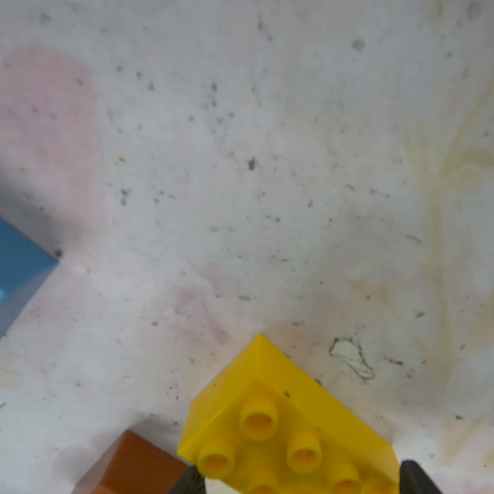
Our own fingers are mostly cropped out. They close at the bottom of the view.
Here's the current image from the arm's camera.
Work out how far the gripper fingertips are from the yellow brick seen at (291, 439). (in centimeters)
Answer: 1.6
